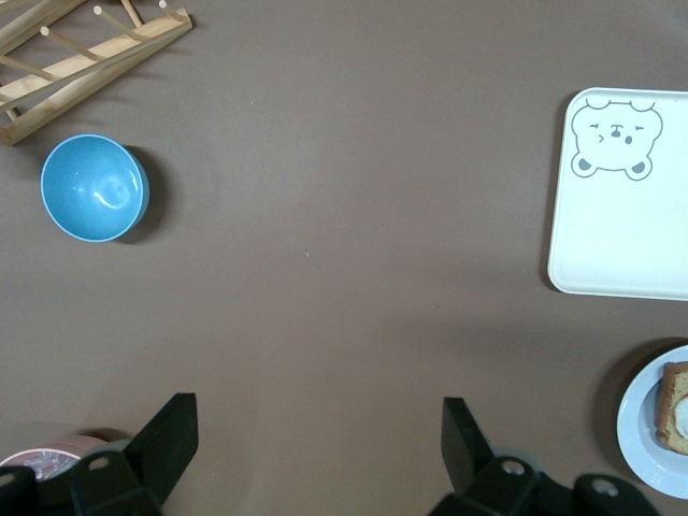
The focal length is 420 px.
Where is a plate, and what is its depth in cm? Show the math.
Pixel: (660, 468)
Edge pixels: (652, 361), (652, 486)
Span in pixels = 486 - 361 = 125 px
Physical span: about 17.3 cm
Depth = focal length * physical span / span in pixels = 420 * 17.3 / 125 = 58.1 cm
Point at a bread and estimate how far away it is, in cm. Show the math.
Pixel: (672, 405)
Edge pixels: (671, 362), (671, 449)
Span in pixels = 449 - 362 = 87 px
Physical span: about 11.4 cm
Depth = focal length * physical span / span in pixels = 420 * 11.4 / 87 = 55.0 cm
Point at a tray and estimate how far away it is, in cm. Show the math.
Pixel: (619, 228)
Edge pixels: (617, 295), (627, 89)
Span in pixels = sqrt((627 - 617)^2 + (295 - 89)^2) = 206 px
Physical span: about 26.9 cm
Depth = focal length * physical span / span in pixels = 420 * 26.9 / 206 = 54.8 cm
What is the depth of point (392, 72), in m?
0.543
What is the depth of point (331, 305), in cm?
58.2
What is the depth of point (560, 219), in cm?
55.4
